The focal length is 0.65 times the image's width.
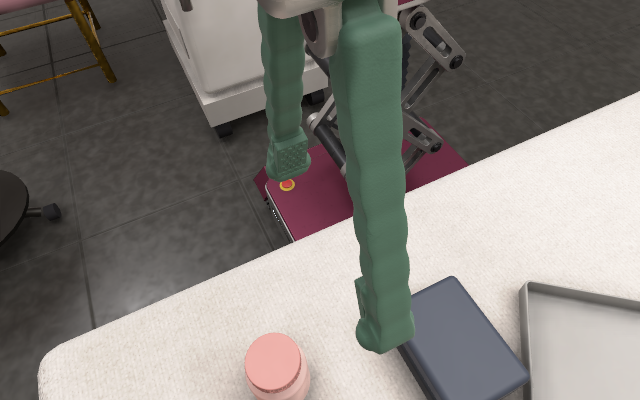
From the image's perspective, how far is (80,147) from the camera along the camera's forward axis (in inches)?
72.20

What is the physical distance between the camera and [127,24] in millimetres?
2426

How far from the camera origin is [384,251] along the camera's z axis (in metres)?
0.14

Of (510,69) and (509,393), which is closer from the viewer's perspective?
(509,393)

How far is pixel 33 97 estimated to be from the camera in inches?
81.04

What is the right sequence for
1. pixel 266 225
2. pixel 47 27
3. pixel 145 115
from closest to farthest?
1. pixel 266 225
2. pixel 145 115
3. pixel 47 27

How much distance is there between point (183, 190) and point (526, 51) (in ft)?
5.87

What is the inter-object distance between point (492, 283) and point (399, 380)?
0.622ft

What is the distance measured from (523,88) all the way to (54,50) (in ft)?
8.02

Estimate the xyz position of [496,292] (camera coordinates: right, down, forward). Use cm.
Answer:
(24.1, 12.6, 57.2)

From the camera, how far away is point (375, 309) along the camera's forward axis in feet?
0.53

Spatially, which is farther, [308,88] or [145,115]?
[145,115]

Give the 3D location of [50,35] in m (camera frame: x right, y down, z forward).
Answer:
(-1.540, -0.940, 2.391)

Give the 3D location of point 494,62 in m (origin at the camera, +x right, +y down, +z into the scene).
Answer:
(0.860, -0.678, 2.064)

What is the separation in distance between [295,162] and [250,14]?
1.42m

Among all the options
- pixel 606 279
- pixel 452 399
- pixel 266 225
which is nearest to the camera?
pixel 452 399

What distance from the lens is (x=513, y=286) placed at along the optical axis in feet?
1.89

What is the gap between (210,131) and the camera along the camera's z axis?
1858 mm

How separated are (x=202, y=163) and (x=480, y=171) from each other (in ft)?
4.25

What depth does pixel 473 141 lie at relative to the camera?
5.748ft

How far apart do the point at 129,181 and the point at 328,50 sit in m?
1.78

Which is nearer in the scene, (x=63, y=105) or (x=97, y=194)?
(x=97, y=194)

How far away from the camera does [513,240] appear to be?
619 millimetres
